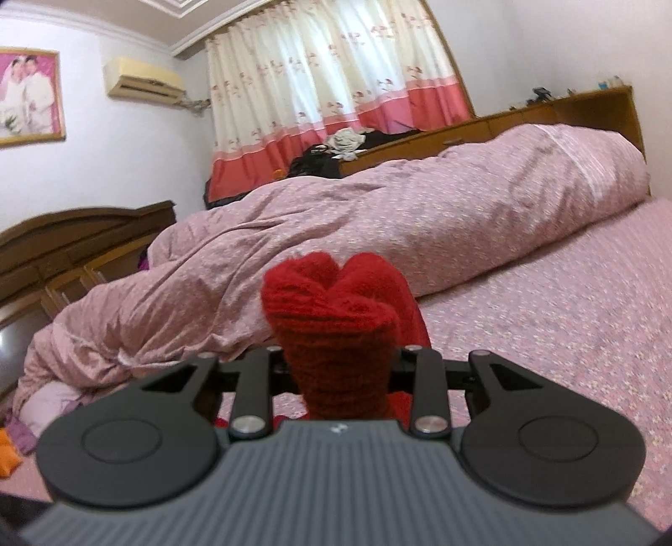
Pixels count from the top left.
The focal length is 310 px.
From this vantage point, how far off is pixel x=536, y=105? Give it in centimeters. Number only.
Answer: 168.6
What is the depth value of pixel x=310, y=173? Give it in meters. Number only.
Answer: 2.274
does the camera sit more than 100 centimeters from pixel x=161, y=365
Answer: no
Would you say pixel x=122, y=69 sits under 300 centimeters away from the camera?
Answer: yes
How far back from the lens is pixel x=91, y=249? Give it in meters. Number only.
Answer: 1.249
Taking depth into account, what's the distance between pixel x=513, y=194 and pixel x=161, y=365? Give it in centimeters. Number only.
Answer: 76.4
